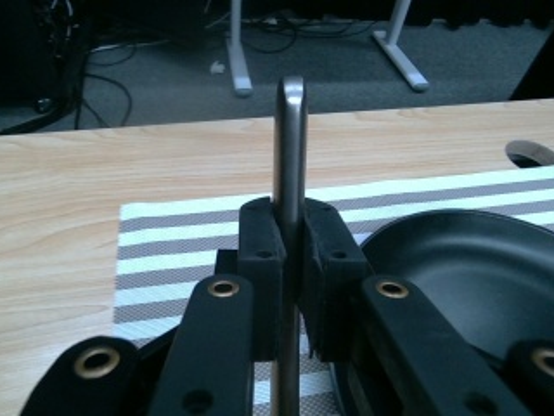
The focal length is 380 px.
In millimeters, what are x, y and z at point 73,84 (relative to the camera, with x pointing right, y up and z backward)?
(-738, 449, -1308)

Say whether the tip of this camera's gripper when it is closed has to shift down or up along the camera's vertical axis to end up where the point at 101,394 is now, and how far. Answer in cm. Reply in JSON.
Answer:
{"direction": "down", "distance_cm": 1.8}

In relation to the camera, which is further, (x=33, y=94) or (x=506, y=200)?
(x=33, y=94)

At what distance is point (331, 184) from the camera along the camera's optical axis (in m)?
0.312

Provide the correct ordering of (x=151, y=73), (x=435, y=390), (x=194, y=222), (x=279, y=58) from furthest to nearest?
(x=279, y=58)
(x=151, y=73)
(x=194, y=222)
(x=435, y=390)

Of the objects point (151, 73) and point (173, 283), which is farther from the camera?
point (151, 73)

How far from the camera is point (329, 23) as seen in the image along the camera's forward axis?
1925 millimetres

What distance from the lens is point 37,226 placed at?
0.256 m

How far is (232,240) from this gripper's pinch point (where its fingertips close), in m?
0.156

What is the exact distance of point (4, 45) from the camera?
3.448 ft

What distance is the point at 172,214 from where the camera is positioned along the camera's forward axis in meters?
0.275

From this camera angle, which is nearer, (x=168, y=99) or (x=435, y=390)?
(x=435, y=390)

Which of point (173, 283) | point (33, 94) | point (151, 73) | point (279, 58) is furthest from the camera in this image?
point (279, 58)

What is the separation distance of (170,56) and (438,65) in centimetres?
120.3

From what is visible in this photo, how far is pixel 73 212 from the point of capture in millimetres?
267

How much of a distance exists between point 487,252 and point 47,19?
1451mm

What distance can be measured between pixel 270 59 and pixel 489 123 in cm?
139.4

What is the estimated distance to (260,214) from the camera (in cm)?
9.9

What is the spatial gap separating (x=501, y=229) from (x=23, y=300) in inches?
12.43

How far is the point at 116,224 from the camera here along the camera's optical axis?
0.264 meters

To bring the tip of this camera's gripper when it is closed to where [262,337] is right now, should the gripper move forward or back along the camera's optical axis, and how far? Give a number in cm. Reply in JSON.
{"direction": "back", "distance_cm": 3.5}

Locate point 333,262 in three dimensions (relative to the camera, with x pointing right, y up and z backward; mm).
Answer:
(11, -11, -79)

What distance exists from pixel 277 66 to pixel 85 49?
2.568 ft

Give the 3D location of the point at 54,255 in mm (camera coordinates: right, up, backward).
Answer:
(-150, -32, -242)

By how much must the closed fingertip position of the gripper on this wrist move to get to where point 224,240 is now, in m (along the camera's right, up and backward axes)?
(-0.039, -0.015, -0.151)

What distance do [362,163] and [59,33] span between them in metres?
1.391

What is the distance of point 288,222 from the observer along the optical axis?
9.5cm
